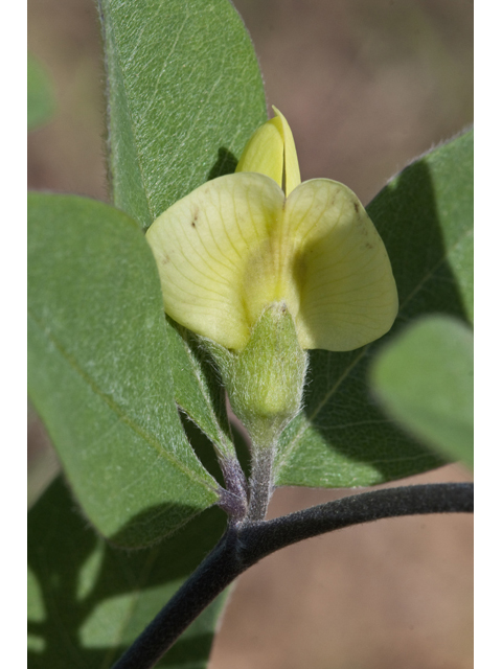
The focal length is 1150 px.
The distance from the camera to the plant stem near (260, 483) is 88 mm.
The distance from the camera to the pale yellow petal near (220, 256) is 83 mm.
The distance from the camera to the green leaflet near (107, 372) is 75 mm.
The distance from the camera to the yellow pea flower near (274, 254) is 84 mm.
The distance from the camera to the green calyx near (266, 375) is 86 mm.
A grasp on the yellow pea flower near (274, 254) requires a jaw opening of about 18 mm.
